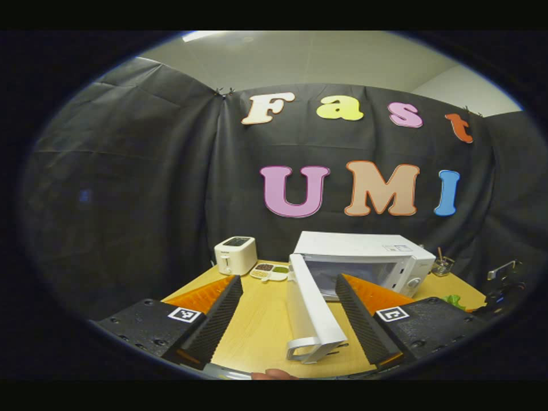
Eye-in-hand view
Q: Looking at this photo, what's the depth of the white toaster at <236, 256>, in cm? Just the number.
A: 65.1
Q: In this photo, does point <301, 87> lie less than 40 cm from the point the shot was taken from? Return a boolean.
A: false
Q: I want to know how far the white toaster at <236, 256> is from point <280, 182>. Use cm. Just the number.
A: 40.1
Q: Which one is closer up, point <218, 254> or point <221, 110>?
A: point <218, 254>
Q: Can you tell if point <189, 324> is closer to the camera than point <280, 182>? Return a boolean.
A: true
Q: Tell me the distance from the viewpoint to point <405, 111>. Use cm. Just the number.
A: 59.6
Q: Range to point <319, 157>, in cm? Just the number.
A: 74.5
